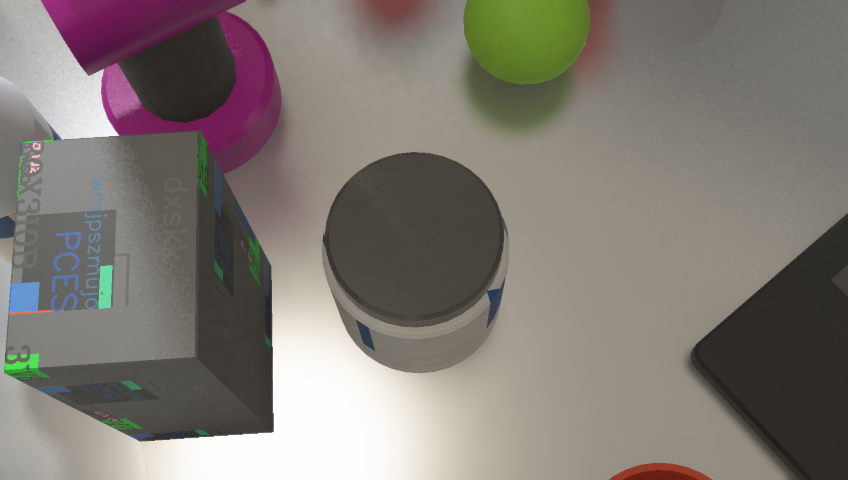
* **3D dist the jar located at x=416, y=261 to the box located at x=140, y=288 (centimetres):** 12.5
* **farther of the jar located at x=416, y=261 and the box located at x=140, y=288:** jar
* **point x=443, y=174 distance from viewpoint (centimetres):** 45.2
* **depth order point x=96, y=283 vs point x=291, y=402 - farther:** point x=291, y=402
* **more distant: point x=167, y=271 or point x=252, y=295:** point x=252, y=295
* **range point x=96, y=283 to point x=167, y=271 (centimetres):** 2.6
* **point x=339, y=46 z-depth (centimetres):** 58.8
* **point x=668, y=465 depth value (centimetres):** 41.8
